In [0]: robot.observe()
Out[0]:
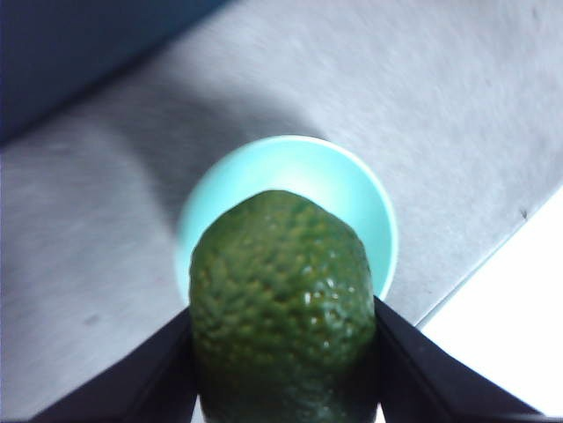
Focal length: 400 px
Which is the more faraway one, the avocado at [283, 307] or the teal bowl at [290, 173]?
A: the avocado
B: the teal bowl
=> B
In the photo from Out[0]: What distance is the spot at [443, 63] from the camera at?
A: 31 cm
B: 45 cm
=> A
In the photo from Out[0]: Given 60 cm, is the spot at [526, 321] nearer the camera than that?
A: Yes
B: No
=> A
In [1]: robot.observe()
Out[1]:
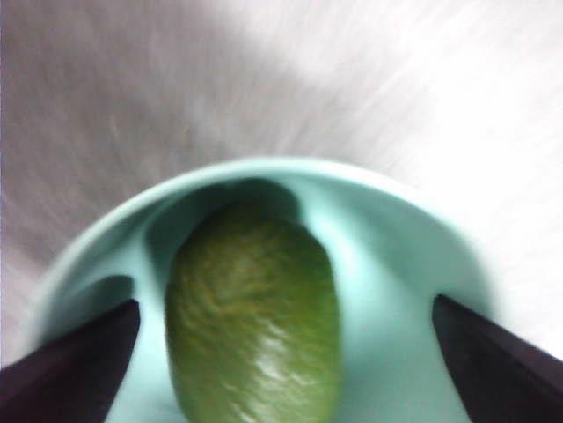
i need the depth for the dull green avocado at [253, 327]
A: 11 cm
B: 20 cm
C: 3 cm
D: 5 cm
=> A
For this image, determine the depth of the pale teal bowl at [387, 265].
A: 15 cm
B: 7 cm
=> A
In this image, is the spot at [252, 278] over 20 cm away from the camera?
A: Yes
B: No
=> B
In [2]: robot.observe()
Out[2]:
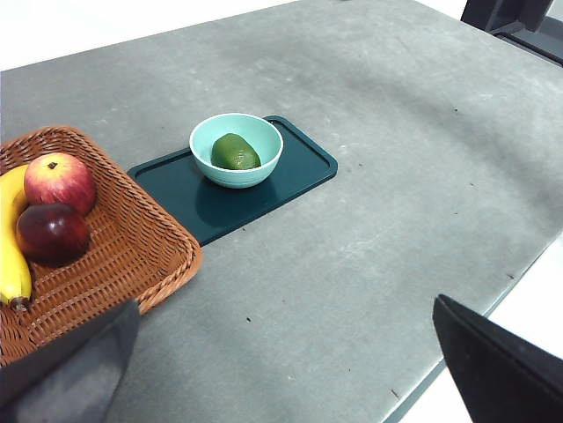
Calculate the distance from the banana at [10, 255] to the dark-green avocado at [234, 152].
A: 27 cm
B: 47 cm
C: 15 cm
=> A
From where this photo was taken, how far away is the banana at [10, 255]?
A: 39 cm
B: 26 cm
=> A
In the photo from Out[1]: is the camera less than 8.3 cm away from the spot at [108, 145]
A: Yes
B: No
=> B
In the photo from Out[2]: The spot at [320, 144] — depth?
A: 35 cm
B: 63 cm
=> B
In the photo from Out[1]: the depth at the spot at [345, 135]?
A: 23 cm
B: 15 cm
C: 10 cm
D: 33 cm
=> B
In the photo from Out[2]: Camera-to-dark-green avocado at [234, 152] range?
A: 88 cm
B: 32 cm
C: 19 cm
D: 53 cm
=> D
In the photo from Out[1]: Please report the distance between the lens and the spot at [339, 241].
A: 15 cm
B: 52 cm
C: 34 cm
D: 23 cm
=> A
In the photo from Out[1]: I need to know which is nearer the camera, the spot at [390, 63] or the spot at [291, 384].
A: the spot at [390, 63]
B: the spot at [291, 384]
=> B
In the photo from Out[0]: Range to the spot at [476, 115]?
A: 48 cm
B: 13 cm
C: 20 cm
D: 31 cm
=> D
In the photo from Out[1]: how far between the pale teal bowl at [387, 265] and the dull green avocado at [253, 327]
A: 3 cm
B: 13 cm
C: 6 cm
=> C
